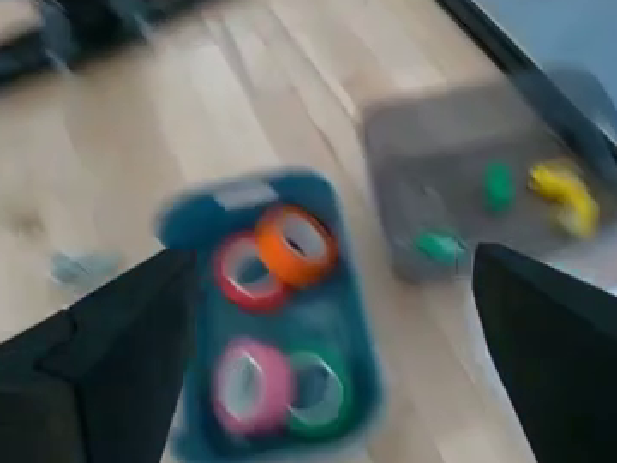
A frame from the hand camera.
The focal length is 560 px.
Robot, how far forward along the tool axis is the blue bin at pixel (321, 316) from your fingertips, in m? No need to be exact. 0.29 m
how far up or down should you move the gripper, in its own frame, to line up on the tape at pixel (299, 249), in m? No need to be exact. down 0.16 m
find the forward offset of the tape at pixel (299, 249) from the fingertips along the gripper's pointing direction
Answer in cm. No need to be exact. 30 cm
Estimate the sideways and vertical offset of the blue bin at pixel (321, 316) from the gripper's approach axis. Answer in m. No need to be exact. right 0.01 m, down 0.21 m
